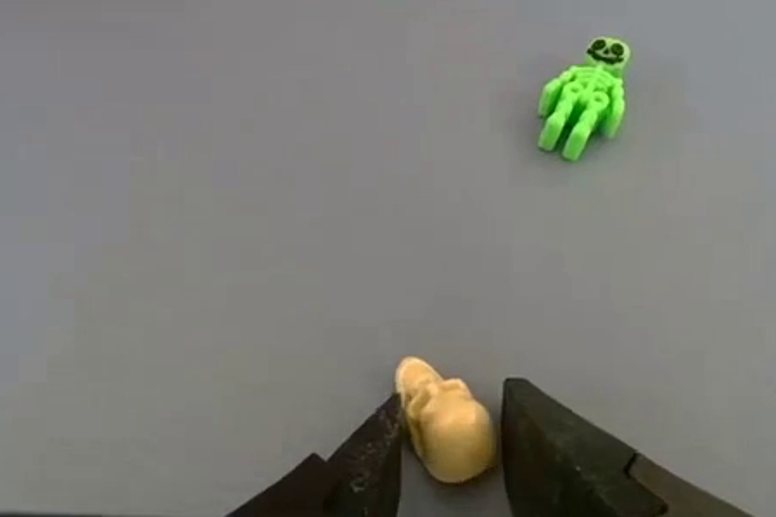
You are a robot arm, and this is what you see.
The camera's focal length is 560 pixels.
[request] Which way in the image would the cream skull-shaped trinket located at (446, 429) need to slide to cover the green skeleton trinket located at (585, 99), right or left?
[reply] Right.
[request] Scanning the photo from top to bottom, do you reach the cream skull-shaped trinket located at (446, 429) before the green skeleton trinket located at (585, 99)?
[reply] No.
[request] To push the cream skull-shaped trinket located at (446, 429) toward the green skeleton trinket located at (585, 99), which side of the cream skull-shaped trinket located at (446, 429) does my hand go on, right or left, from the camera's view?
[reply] Left.
